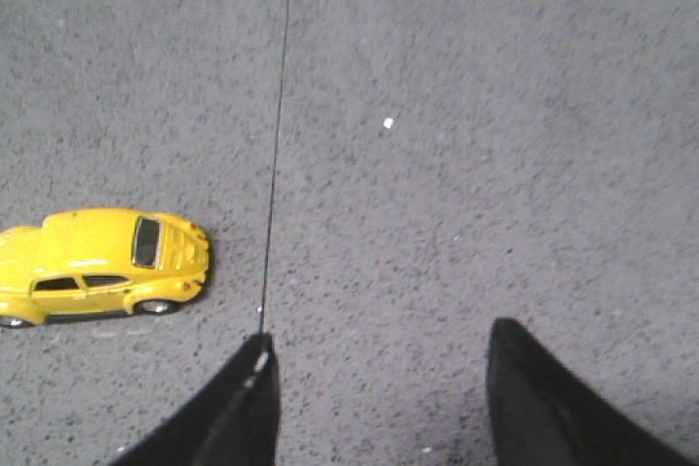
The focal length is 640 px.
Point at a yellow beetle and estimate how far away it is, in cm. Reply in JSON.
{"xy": [91, 260], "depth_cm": 28.4}
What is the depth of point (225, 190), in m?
0.35
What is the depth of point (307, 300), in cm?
30.7
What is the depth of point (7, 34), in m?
0.43
